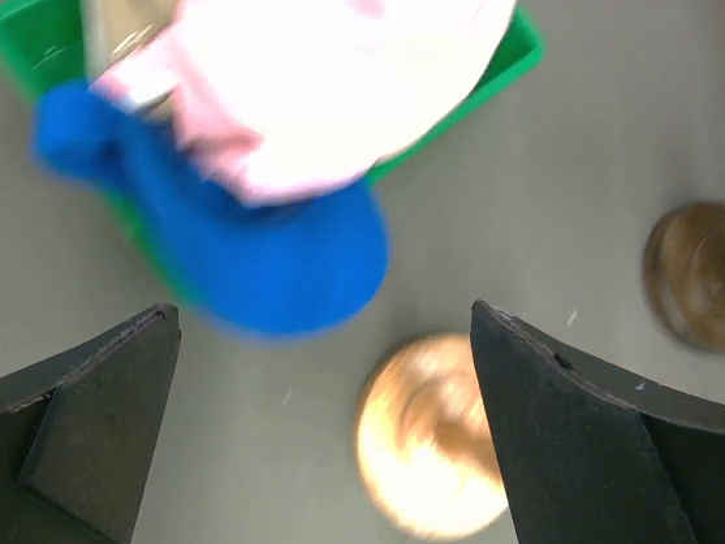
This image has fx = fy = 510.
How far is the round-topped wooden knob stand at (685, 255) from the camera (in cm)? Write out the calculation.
Real span ≈ 13.4 cm
Opposite edges: (685, 207), (685, 342)
Span in pixels = 342 - 207 = 135 px
Distance = focal length * real span / span in pixels = 510 * 13.4 / 135 = 50.6 cm
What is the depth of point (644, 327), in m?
0.490
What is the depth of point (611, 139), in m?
0.511
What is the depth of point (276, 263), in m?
0.322
